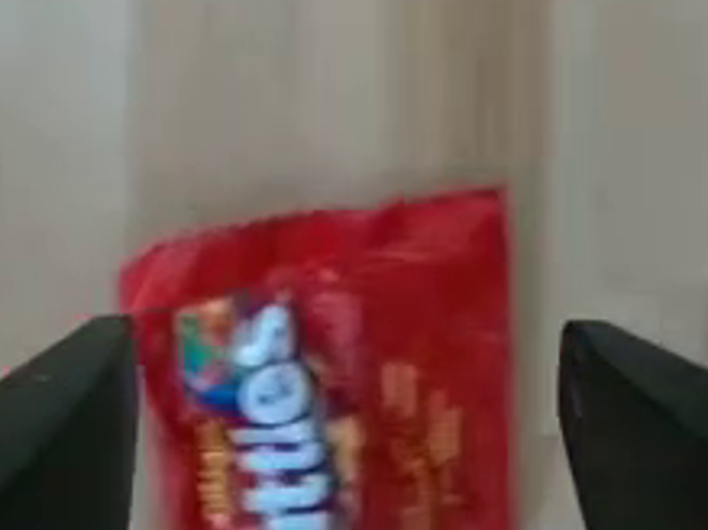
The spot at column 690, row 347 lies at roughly 21.9 cm from the camera.
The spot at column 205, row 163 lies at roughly 17.2 cm from the camera.
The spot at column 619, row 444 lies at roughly 9.6 cm from the camera.
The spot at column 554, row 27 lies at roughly 19.8 cm from the camera.
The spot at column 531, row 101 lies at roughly 19.7 cm from the camera.
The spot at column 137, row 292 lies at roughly 16.6 cm from the camera.
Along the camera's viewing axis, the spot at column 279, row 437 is 17.0 cm out.
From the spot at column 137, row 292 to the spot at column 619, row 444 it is 9.1 cm.
